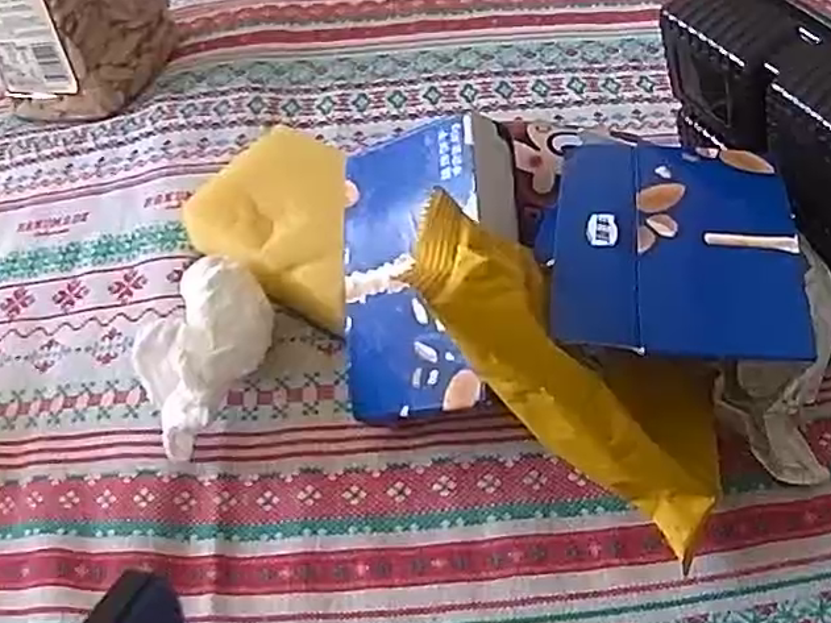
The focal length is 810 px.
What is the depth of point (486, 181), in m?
0.236
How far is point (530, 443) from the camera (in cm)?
26.4
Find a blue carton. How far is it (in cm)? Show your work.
Location: (644, 281)
Edge pixels: (553, 246), (801, 257)
Size in pixels = √((801 - 553)² + (257 - 246)²) = 248 px
Actual size ≈ 7.0 cm
Distance from the camera = focal length × actual size / size in pixels = 810 × 7.0 / 248 = 22.9 cm
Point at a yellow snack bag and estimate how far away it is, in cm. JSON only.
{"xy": [636, 430], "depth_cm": 20.4}
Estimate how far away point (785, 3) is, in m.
0.240
